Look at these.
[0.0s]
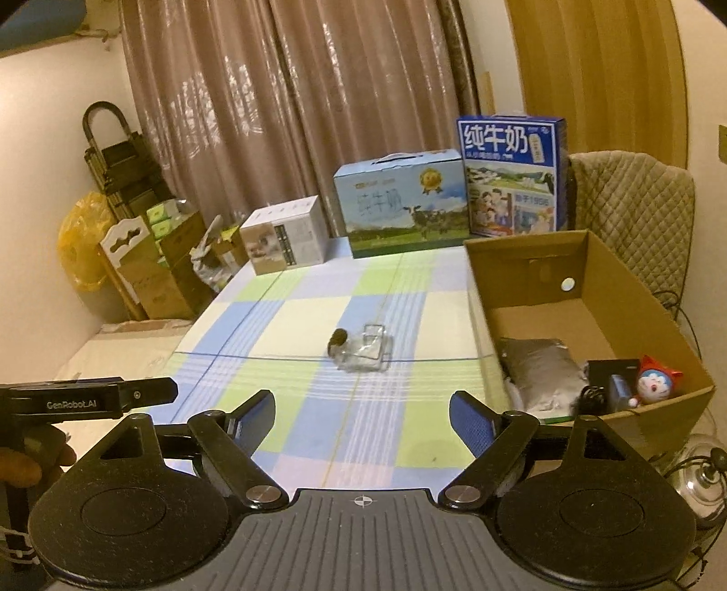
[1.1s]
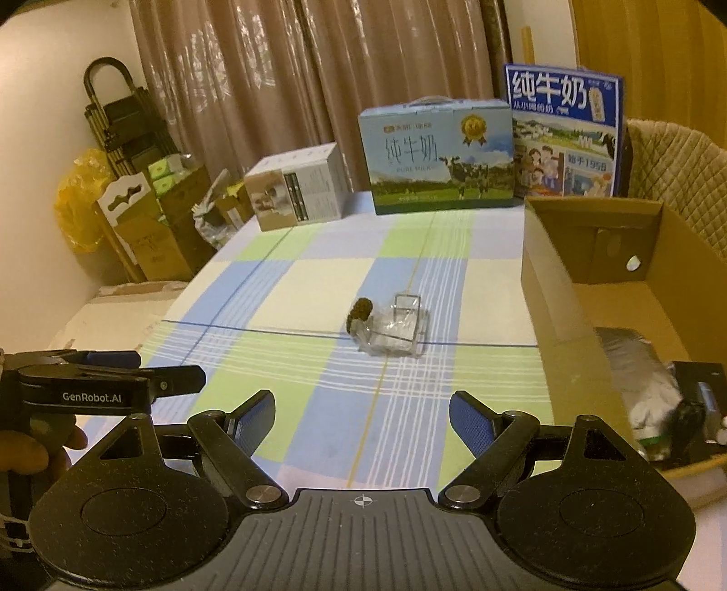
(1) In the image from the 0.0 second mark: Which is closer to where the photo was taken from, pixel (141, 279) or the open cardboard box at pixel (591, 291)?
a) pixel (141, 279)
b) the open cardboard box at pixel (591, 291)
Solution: b
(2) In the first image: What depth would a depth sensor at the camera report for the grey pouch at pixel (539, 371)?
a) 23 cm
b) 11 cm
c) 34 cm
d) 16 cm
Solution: c
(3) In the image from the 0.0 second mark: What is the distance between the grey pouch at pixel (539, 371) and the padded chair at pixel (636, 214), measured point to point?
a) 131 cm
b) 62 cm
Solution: b
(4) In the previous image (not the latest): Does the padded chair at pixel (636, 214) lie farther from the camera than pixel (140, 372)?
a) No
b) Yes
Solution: a
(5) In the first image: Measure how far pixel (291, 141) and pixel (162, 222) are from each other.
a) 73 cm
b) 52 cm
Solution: a
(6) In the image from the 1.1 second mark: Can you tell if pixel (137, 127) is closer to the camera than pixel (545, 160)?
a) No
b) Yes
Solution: a
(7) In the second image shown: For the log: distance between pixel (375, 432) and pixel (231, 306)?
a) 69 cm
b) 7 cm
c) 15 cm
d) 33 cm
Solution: d
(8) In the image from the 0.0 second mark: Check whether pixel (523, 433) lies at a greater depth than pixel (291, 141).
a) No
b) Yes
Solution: a
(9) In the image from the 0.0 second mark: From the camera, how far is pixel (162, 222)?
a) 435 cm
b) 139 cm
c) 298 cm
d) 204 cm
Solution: b
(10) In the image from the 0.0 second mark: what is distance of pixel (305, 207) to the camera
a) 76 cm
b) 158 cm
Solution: a
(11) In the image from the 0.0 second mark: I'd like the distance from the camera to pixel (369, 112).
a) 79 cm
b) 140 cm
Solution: b
